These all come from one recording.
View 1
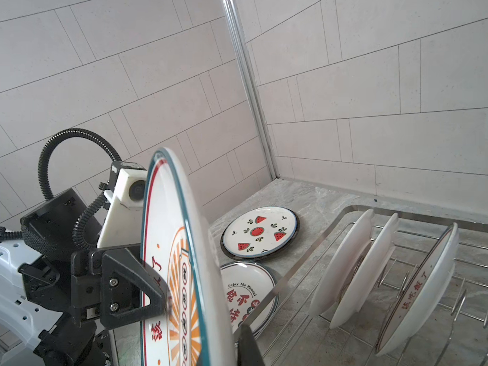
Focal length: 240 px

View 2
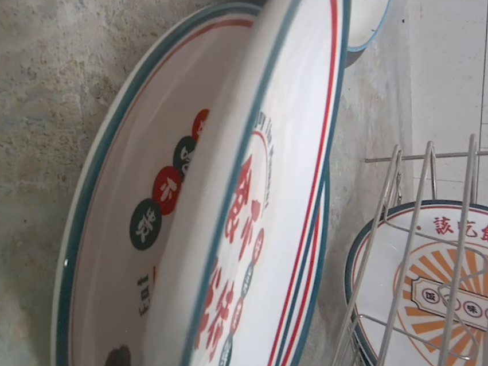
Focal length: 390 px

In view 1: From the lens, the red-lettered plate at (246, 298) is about 48 cm away.
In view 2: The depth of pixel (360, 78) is 39 cm.
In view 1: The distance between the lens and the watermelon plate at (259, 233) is 66 cm.
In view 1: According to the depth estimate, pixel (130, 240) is 24 cm from the camera.
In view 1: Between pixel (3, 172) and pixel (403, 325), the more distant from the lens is pixel (3, 172).
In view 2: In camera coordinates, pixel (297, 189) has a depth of 21 cm.
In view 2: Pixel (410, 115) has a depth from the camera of 60 cm.
